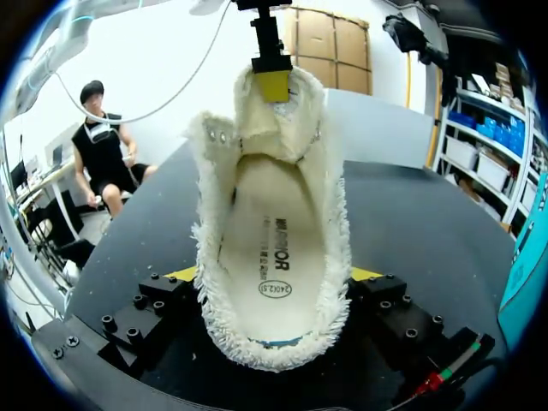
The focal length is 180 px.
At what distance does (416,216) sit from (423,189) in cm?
11.8

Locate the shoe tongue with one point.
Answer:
[270,128]

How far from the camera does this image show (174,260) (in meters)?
0.127

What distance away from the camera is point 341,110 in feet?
0.961

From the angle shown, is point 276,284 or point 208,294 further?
point 276,284

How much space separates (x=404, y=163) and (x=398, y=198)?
20.4cm

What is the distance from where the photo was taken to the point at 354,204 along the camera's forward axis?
0.204 m

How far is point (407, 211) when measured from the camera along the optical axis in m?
0.189

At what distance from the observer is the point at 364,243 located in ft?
0.481

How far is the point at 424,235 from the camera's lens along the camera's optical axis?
149 mm

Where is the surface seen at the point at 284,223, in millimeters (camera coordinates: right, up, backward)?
(7, -14, -128)

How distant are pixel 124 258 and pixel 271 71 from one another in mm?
189

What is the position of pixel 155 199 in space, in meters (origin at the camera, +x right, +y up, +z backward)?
(-0.162, 0.005, -0.210)

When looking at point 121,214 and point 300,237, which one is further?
point 121,214

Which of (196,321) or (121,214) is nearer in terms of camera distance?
(196,321)

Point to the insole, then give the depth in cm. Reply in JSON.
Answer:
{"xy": [274, 248], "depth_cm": 11.1}

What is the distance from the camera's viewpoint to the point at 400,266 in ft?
0.390

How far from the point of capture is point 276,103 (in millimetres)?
118

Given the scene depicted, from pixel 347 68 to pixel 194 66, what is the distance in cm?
128.7
